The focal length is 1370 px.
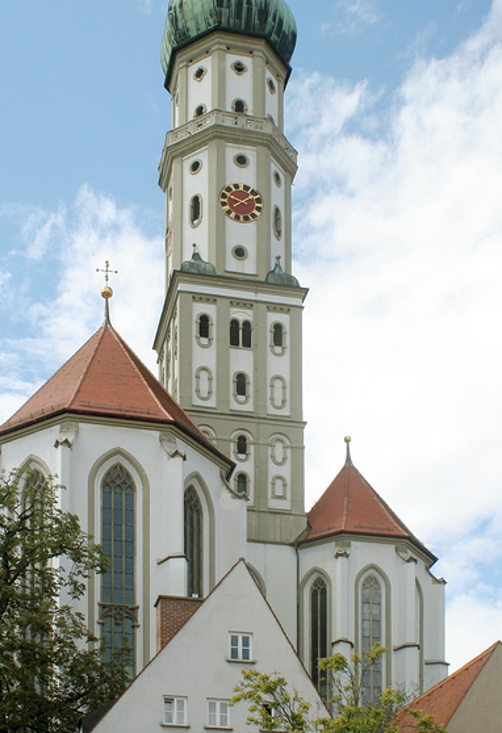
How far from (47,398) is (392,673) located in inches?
608

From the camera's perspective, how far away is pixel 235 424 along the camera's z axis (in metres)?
52.4

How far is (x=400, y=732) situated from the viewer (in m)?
22.2

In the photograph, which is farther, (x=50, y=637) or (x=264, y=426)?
(x=264, y=426)

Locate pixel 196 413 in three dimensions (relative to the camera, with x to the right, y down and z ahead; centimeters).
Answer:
(-208, 178, 5206)

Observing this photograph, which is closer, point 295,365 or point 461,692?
point 461,692

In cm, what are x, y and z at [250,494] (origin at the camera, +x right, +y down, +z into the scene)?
(-2, 480, 5116)

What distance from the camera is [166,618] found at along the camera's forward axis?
2886 centimetres

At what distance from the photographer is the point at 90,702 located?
99.7ft

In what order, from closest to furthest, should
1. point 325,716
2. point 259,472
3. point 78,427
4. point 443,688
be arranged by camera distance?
point 325,716 → point 443,688 → point 78,427 → point 259,472

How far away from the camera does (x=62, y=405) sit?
42.3 m

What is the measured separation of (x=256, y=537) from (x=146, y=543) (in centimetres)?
970

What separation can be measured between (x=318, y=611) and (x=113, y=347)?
11.9 metres

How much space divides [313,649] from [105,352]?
505 inches

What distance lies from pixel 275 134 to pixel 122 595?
2466 cm

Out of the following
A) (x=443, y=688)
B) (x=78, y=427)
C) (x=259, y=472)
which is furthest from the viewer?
(x=259, y=472)

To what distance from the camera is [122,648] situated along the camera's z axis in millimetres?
34545

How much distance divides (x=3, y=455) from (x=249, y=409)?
12535mm

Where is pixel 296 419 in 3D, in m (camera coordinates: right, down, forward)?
(1.77, 2.08, 53.28)

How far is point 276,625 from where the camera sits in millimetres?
26735

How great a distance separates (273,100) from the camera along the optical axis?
2364 inches

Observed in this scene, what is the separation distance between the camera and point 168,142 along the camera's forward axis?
193 ft

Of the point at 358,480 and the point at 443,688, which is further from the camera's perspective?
the point at 358,480
